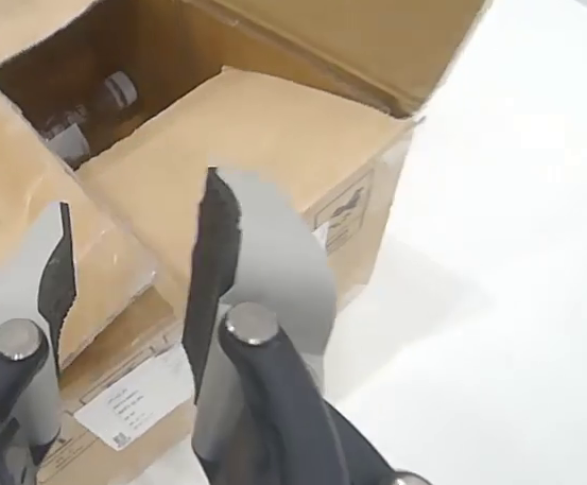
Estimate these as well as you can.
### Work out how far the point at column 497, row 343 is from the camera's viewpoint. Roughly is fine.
348 millimeters

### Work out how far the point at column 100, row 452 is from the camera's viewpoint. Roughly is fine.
224 millimeters

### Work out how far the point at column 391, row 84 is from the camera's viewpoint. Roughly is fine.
226 millimeters

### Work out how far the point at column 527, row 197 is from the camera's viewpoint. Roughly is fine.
399 millimeters

